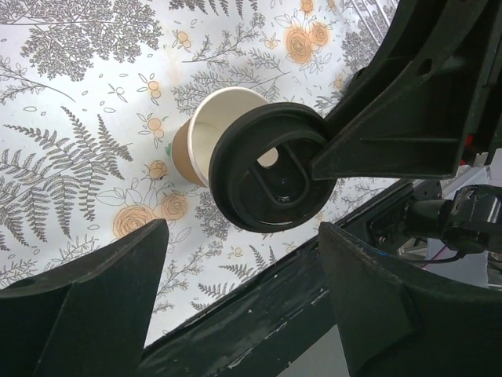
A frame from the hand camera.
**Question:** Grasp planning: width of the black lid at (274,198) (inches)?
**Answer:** 2.4 inches

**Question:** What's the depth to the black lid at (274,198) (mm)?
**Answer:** 192 millimeters

